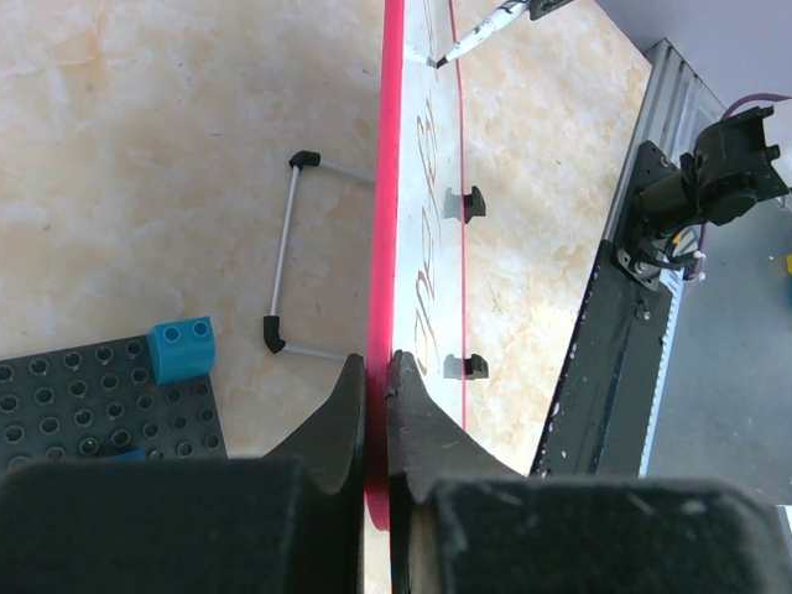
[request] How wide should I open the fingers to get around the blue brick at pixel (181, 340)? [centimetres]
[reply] 3.4 centimetres.
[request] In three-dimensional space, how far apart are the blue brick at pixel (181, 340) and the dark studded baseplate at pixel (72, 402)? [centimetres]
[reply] 6.7 centimetres.
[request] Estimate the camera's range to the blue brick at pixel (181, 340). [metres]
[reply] 0.298 metres.
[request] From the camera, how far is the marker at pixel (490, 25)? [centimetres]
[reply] 27.6 centimetres.
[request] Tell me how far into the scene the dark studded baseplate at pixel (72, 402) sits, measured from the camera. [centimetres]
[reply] 29.1 centimetres.
